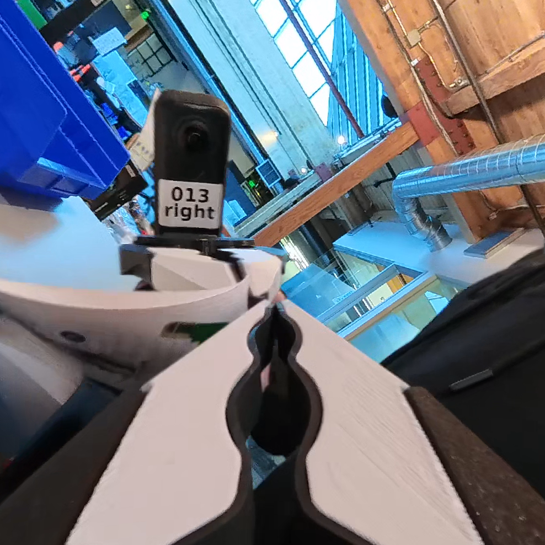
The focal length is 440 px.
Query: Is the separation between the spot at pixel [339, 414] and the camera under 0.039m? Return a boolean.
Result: False
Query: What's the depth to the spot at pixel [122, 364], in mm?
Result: Around 150mm.
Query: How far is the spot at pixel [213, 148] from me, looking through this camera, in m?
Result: About 0.288m.
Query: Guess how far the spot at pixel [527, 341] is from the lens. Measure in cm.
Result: About 26.6cm from the camera.
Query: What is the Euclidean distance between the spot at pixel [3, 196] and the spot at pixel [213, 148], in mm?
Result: Around 274mm.
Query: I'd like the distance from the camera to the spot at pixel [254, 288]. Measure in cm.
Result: I'd estimate 16.7cm.
